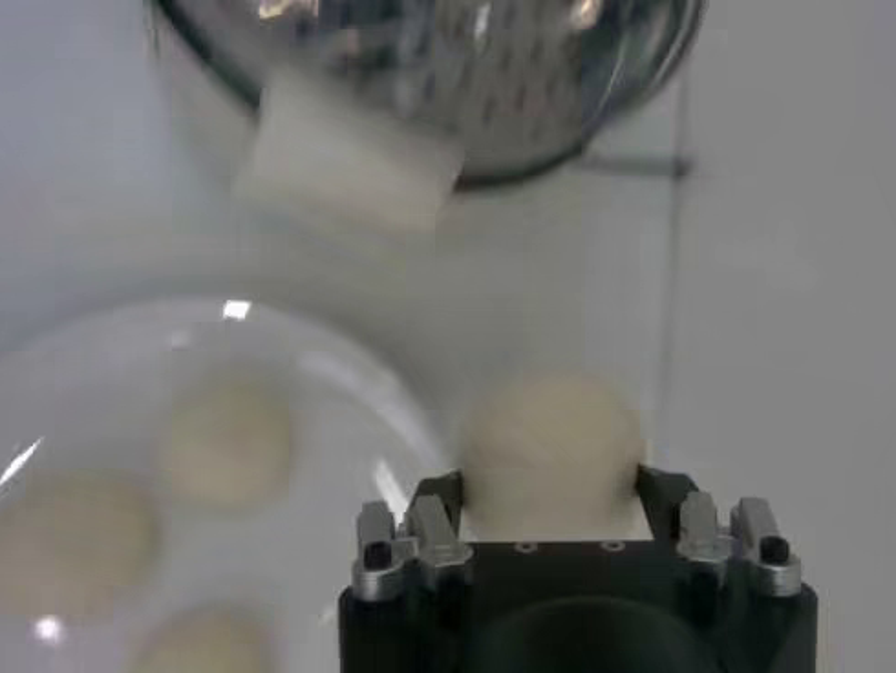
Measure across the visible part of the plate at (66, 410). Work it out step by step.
Actual size ≈ 19.5 cm
Edge pixels: (192, 300), (192, 606)
Size in pixels = 606 − 300 = 306 px
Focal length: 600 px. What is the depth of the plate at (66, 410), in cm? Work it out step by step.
Distance = focal length × actual size ÷ size in pixels = 600 × 19.5 ÷ 306 = 38.2 cm
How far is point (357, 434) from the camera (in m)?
0.427
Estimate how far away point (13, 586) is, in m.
0.341
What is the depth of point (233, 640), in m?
0.389
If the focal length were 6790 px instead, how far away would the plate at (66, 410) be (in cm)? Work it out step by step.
Distance = focal length × actual size ÷ size in pixels = 6790 × 19.5 ÷ 306 = 432.7 cm
